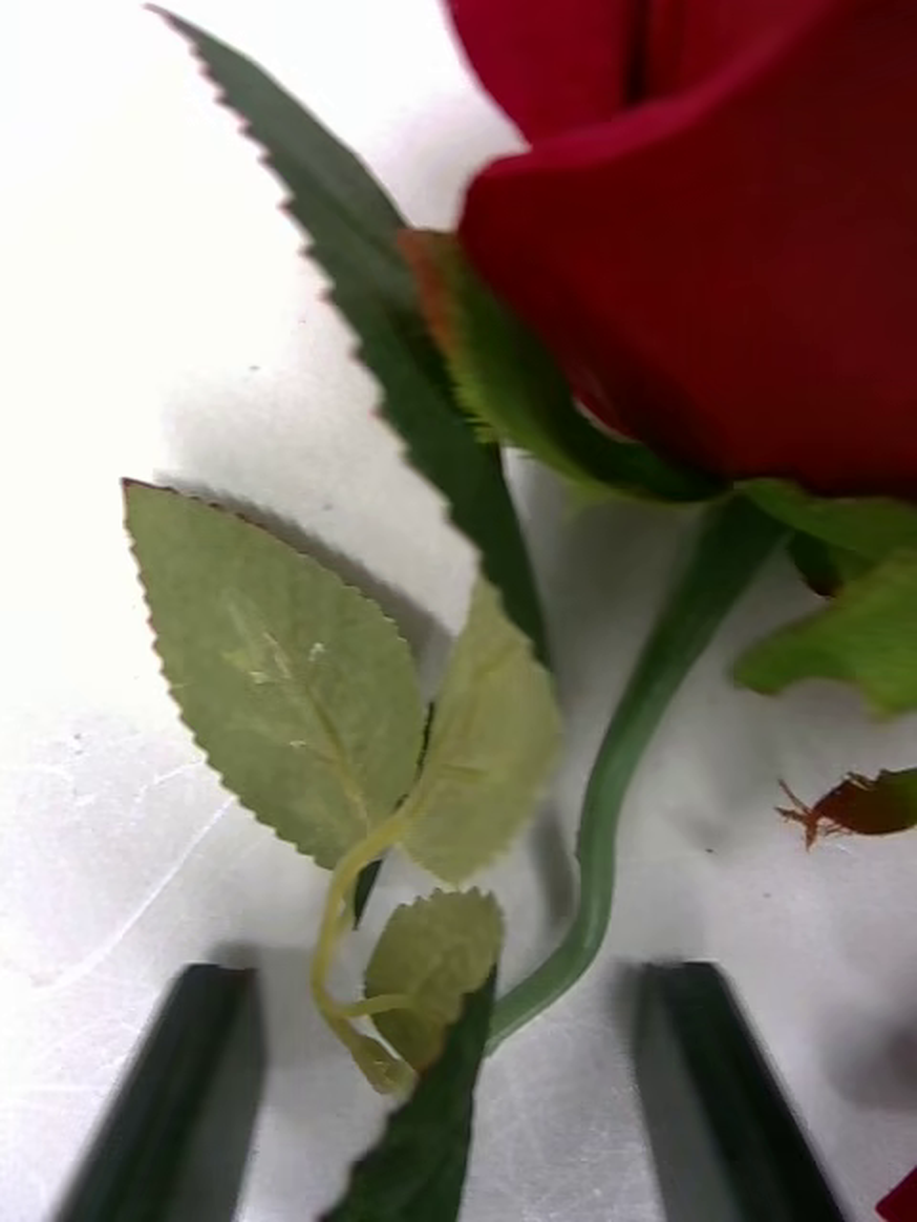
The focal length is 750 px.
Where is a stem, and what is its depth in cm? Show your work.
Position in the image: (633, 764)
Opposite edges: (517, 1027), (751, 511)
Span in the image = √((751 - 517)² + (1027 - 511)²) = 567 px
Actual span ≈ 7.5 cm
Depth = focal length × actual span / span in the image = 750 × 7.5 / 567 = 9.9 cm
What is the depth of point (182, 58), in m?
0.087
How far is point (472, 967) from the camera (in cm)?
10.0
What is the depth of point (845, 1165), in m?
0.105
